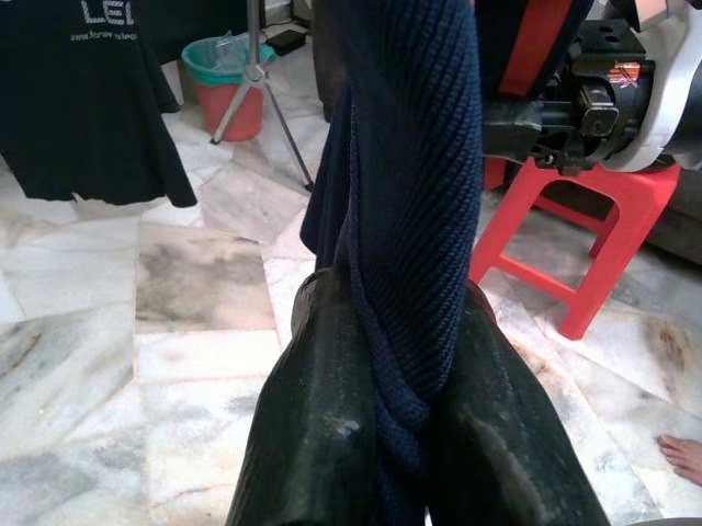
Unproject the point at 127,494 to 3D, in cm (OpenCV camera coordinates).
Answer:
(-38.3, 39.1, 74.8)

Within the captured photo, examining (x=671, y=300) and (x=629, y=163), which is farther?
(x=671, y=300)

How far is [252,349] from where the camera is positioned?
0.945 meters

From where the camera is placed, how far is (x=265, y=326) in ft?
3.230

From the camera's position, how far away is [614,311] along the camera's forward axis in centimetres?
113.4

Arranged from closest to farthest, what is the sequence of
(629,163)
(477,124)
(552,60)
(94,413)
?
(477,124), (552,60), (629,163), (94,413)

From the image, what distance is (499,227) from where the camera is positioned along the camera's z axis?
104.4 centimetres

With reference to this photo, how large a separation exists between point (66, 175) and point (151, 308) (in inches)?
12.59

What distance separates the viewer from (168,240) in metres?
1.120

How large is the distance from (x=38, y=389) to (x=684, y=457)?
1.275 metres

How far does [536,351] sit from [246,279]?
70.5 centimetres

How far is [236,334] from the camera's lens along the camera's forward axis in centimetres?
96.3

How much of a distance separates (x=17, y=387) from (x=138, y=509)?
355 mm

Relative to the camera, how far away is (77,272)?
103.1 centimetres

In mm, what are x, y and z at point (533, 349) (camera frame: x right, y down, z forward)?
(421, 199, 1034)

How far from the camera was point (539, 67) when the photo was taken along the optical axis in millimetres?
121

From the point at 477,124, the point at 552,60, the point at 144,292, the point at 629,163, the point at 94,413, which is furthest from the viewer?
the point at 144,292

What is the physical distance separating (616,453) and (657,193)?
52.1 cm

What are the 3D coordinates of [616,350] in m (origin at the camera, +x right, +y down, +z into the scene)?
(0.629, 0.205, 1.052)

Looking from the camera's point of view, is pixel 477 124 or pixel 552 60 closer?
pixel 477 124

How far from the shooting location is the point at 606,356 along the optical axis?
1.037 meters

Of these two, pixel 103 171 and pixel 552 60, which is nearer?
pixel 552 60

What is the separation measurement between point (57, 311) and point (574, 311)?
116.6 cm
